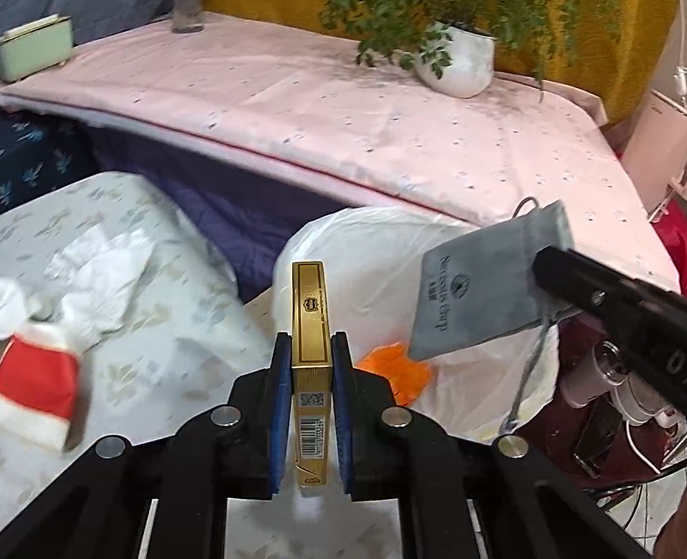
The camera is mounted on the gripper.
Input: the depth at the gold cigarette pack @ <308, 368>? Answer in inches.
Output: 4.4
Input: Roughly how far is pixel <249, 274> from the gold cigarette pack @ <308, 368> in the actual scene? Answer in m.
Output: 0.687
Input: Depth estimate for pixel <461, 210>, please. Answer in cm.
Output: 37.9
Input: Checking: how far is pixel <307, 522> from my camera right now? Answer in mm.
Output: 189
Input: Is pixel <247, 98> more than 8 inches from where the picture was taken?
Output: yep
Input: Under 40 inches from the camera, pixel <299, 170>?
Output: yep
